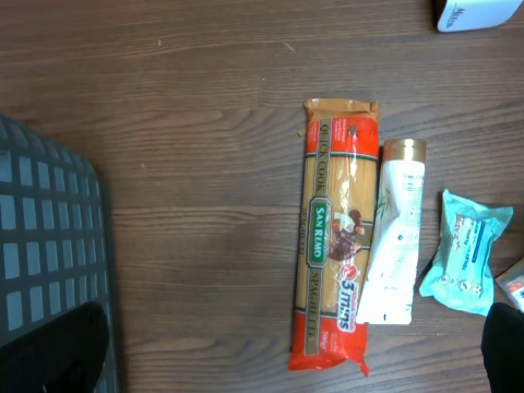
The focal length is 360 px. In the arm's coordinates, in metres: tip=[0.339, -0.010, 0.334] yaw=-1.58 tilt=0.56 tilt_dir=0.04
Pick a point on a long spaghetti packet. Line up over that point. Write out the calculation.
Long spaghetti packet: pixel (337, 212)
Where the gripper would land: (297, 253)
Error right in the picture ≈ 0.047 m
Error up in the picture ≈ 0.048 m
Picture right, in the arm's axes = (cos(yaw), sin(yaw)) = (cos(-1.58), sin(-1.58)) = (-0.009, -1.000)
Picture up, in the arm's axes = (-sin(yaw), cos(yaw)) = (1.000, -0.009)
Move = error right × picture right + error up × picture up = 0.047 × (-0.009, -1.000) + 0.048 × (1.000, -0.009) = (0.048, -0.047) m
Target = tip + move = (0.339, -0.010) + (0.048, -0.047) = (0.387, -0.057) m
Distance to move = √(0.048² + (-0.047)²) = 0.067 m
Lined up before moving (within 0.02 m)? 0.067 ≥ 0.02, so no
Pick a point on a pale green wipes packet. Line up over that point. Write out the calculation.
Pale green wipes packet: pixel (459, 283)
Where the gripper would land: (297, 253)
Error right in the picture ≈ 0.182 m
Error up in the picture ≈ -0.029 m
Picture right, in the arm's axes = (cos(yaw), sin(yaw)) = (cos(-1.58), sin(-1.58)) = (-0.009, -1.000)
Picture up, in the arm's axes = (-sin(yaw), cos(yaw)) = (1.000, -0.009)
Move = error right × picture right + error up × picture up = 0.182 × (-0.009, -1.000) + (-0.029) × (1.000, -0.009) = (-0.031, -0.182) m
Target = tip + move = (0.339, -0.010) + (-0.031, -0.182) = (0.308, -0.192) m
Distance to move = √((-0.031)² + (-0.182)²) = 0.185 m
Lined up before moving (within 0.02 m)? 0.185 ≥ 0.02, so no
